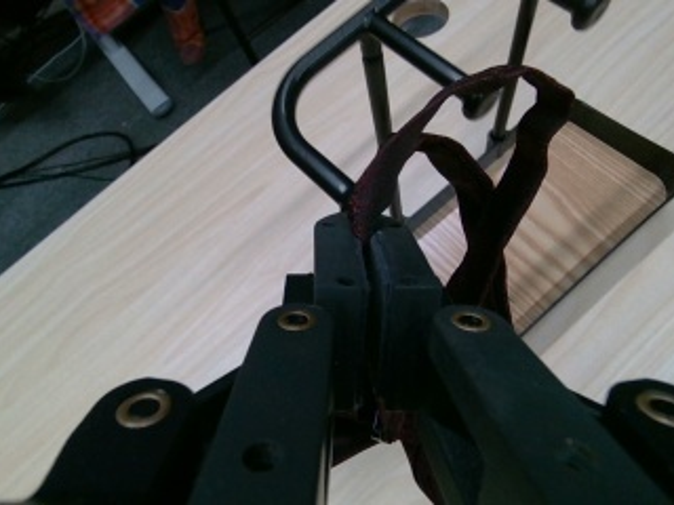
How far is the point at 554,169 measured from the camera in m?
0.309

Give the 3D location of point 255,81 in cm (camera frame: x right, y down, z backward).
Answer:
(-7.6, -15.9, -42.2)

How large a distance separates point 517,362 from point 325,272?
0.038 meters

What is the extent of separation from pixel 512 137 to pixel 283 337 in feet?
0.942

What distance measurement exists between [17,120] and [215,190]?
1.537 meters

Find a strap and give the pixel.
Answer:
(470, 177)

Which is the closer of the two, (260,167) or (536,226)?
(536,226)

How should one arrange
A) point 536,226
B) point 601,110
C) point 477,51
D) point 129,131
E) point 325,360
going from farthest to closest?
1. point 129,131
2. point 477,51
3. point 601,110
4. point 536,226
5. point 325,360

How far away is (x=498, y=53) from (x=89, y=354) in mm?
401

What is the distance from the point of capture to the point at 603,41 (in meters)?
0.355

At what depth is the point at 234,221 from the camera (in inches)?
14.26

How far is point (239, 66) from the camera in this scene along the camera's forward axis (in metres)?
1.362

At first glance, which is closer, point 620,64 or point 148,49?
point 620,64

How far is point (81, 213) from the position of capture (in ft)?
1.323

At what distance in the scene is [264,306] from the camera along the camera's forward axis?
0.326 metres

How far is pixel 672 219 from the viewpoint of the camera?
0.289m

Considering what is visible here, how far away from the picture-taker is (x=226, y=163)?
38.9 centimetres

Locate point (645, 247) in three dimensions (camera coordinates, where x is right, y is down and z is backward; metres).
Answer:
(0.191, -0.003, -0.286)
